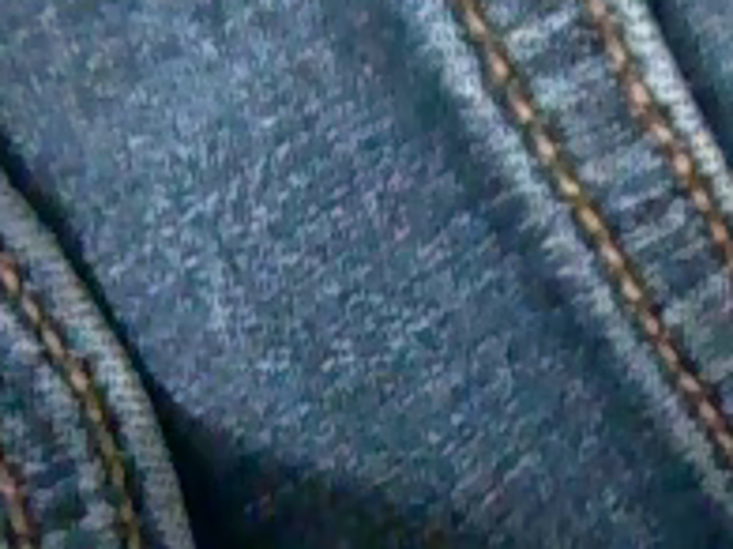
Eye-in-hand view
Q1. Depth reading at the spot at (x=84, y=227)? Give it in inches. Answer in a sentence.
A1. The distance from the camera to the spot at (x=84, y=227) is 3.3 in.

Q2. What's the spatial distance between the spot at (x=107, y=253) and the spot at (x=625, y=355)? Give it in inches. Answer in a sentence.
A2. The Euclidean distance from the spot at (x=107, y=253) to the spot at (x=625, y=355) measures 1.3 in.

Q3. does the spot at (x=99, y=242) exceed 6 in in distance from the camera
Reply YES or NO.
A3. NO

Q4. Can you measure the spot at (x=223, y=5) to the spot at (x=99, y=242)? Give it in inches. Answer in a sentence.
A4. The estimated distance from the spot at (x=99, y=242) to the spot at (x=223, y=5) is 0.7 in.

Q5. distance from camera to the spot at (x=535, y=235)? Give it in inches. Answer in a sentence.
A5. The spot at (x=535, y=235) lies at roughly 3.0 in from the camera.

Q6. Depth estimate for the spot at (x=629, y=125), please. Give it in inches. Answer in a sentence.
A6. The spot at (x=629, y=125) lies at roughly 2.9 in from the camera.

